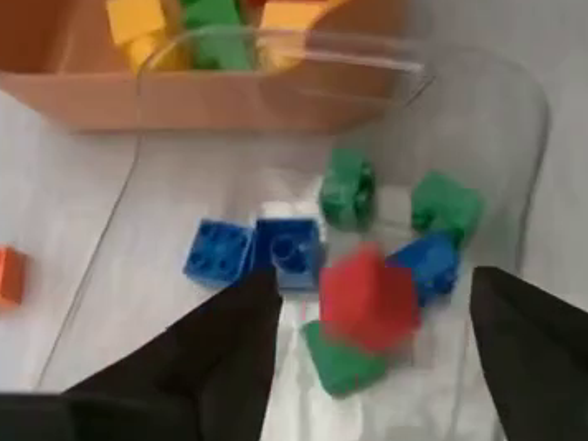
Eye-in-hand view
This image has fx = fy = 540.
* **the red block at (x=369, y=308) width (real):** 0.04 meters
